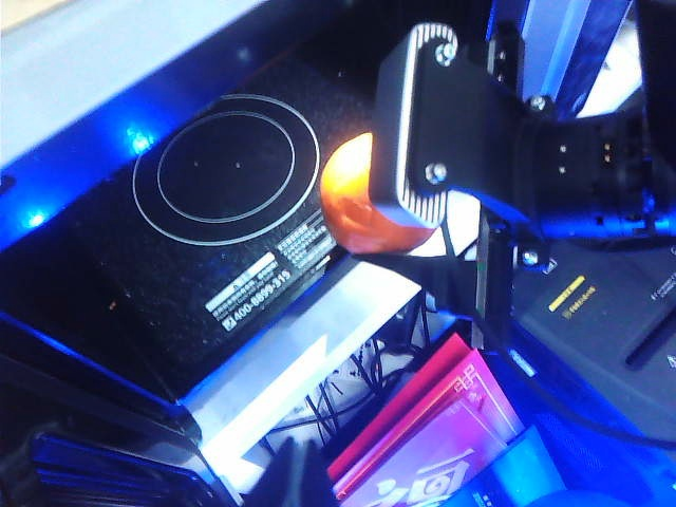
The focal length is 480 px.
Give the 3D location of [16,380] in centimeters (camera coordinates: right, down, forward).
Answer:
(-11.6, 4.4, 16.8)

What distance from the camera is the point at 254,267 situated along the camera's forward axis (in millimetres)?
360

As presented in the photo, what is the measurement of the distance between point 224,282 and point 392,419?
298mm

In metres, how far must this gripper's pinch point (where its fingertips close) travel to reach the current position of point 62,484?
0.11

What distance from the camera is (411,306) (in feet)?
2.48

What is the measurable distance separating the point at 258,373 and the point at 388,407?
0.804 ft

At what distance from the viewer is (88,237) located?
0.39 meters

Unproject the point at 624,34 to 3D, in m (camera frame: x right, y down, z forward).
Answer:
(0.297, -0.235, 0.513)

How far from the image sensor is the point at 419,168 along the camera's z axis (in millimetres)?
167

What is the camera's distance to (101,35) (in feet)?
0.51

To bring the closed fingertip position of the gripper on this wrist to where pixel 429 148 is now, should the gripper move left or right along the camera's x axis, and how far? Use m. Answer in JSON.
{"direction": "right", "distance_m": 0.038}

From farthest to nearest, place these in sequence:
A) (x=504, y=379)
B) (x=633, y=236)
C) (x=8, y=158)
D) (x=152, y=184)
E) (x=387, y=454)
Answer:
(x=504, y=379), (x=387, y=454), (x=152, y=184), (x=633, y=236), (x=8, y=158)

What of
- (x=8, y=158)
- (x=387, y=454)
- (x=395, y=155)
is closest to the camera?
(x=8, y=158)

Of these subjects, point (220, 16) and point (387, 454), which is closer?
point (220, 16)

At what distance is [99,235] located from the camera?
38.5cm

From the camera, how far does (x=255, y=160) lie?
41.1cm

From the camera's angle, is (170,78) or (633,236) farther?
(633,236)

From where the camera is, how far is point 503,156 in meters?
0.20

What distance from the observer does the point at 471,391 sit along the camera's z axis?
568 mm

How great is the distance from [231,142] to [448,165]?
0.29 metres

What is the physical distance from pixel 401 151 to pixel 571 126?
0.09 metres

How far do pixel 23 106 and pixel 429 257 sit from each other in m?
0.18

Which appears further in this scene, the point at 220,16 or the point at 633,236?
the point at 633,236

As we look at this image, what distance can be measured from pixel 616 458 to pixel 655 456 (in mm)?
66

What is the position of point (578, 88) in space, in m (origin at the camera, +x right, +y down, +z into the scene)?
(0.187, -0.134, 0.389)

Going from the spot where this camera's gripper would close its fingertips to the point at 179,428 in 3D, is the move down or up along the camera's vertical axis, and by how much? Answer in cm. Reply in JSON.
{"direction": "down", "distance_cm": 7.3}

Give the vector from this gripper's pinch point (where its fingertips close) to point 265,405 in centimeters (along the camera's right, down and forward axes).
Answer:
(-5.3, 7.8, 27.4)
